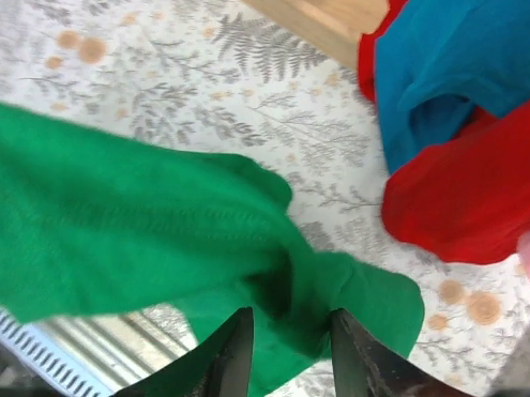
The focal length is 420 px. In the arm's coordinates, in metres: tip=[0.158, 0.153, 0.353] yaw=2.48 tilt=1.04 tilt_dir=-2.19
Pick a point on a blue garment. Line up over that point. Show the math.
Blue garment: at (454, 54)
Where the gripper would land: (313, 322)
Gap right in the picture ~ 0.090 m
Gap up in the picture ~ 0.154 m
Picture right, in the arm's axes = (cos(yaw), sin(yaw)) = (cos(2.48), sin(2.48)) = (-0.789, 0.614)
Picture up, in the arm's axes = (-sin(yaw), cos(yaw)) = (-0.614, -0.789)
Move = gap right * picture right + gap up * picture up = 0.090 * (-0.789, 0.614) + 0.154 * (-0.614, -0.789) = (-0.166, -0.066) m
Goal = tip + move = (0.158, 0.153) + (-0.166, -0.066) = (-0.008, 0.087) m
Distance to move = sqrt((-0.166)**2 + (-0.066)**2) = 0.179 m
Lined up before the move (within 0.02 m)? 0.179 >= 0.02, so no
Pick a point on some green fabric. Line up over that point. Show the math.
Green fabric: at (73, 219)
Where the gripper would land: (313, 322)
Gap right in the picture ~ -0.066 m
Gap up in the picture ~ 0.027 m
Picture right, in the arm's axes = (cos(yaw), sin(yaw)) = (cos(2.48), sin(2.48)) = (-0.789, 0.614)
Picture up, in the arm's axes = (-sin(yaw), cos(yaw)) = (-0.614, -0.789)
Move = gap right * picture right + gap up * picture up = -0.066 * (-0.789, 0.614) + 0.027 * (-0.614, -0.789) = (0.035, -0.062) m
Goal = tip + move = (0.158, 0.153) + (0.035, -0.062) = (0.193, 0.091) m
Distance to move = sqrt(0.035**2 + (-0.062)**2) = 0.071 m
Lined up before the move (within 0.02 m)? 0.071 >= 0.02, so no
